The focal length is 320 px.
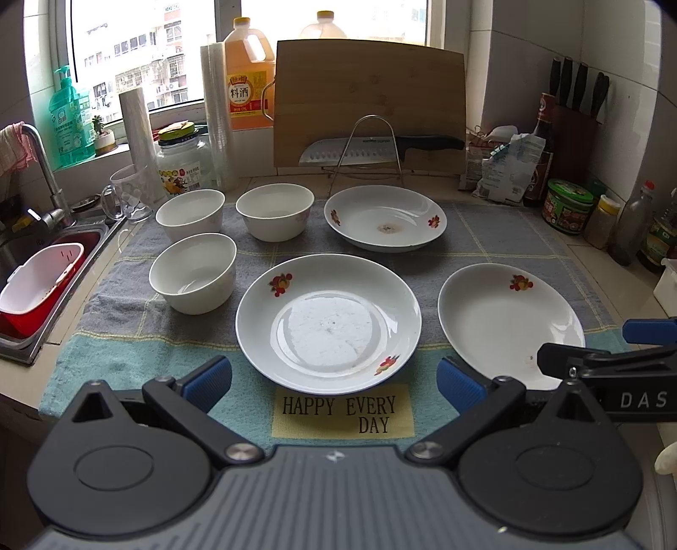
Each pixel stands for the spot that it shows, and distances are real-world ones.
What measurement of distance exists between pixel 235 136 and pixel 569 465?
677 millimetres

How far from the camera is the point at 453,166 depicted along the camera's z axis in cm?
53.1

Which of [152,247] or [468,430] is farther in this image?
[152,247]

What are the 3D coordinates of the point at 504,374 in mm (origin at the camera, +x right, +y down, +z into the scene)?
(169, 91, 274)

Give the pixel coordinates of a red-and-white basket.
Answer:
(37, 283)

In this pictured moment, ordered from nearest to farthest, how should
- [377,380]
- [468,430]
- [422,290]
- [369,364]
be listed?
[468,430] < [377,380] < [369,364] < [422,290]

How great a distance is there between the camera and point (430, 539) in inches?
1.40

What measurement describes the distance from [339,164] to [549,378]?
457 mm

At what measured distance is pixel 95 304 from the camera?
335mm

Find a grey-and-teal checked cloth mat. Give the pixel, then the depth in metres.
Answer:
(487,237), 0.462 metres

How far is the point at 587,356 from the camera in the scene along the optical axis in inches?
4.21

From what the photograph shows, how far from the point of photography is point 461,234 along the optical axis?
465mm

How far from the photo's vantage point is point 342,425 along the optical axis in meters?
0.249

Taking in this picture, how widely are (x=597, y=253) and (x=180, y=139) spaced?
2.653ft

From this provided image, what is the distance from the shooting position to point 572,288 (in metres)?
0.372

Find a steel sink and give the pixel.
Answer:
(22,342)

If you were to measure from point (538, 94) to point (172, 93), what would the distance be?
2.847ft

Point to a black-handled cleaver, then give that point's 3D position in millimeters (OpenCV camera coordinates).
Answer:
(381,150), at (80, -232, 512)

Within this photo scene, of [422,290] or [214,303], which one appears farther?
[422,290]

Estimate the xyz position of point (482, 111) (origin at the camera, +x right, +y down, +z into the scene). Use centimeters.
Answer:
(31.2, -36.6, 54.5)

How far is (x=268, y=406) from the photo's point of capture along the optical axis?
261 millimetres

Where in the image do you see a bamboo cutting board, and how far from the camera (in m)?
[368,84], 0.479 m
